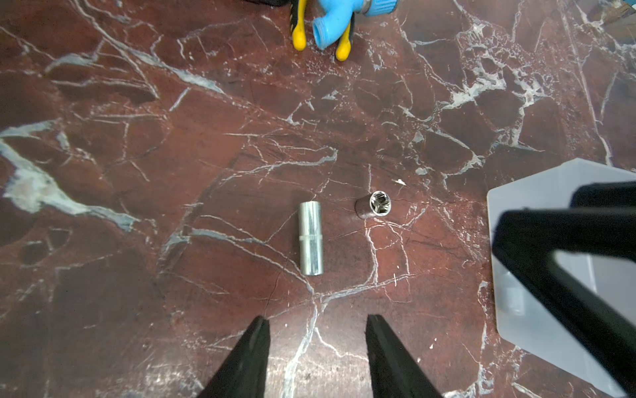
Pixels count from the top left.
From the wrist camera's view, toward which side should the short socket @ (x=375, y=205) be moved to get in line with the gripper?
Left
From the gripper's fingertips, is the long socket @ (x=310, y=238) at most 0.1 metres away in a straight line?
Yes
